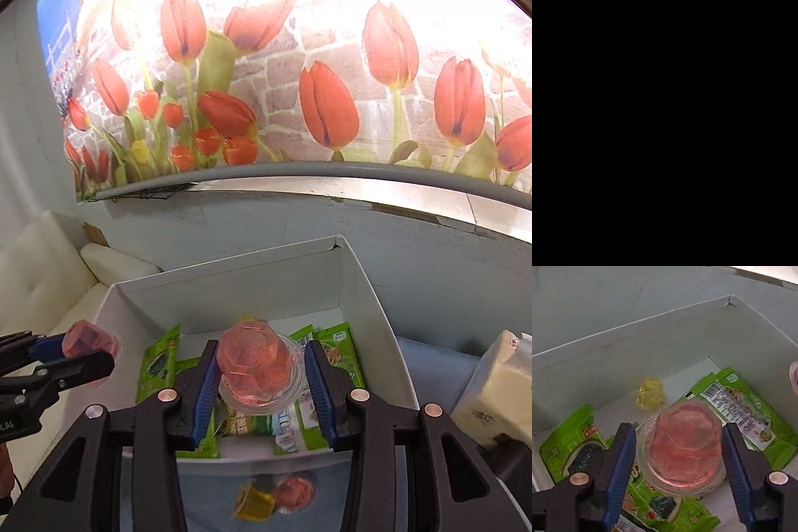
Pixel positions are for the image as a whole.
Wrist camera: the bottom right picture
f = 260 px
For the yellow jelly cup seen at (650, 394), the width is 4.0cm.
Comparing the pink jelly cup seen at (686, 442) with the open white box seen at (617, 353), the nearer to the camera is the pink jelly cup.
Relative to the camera, the yellow jelly cup seen at (650, 394) sits at a depth of 31.1cm.
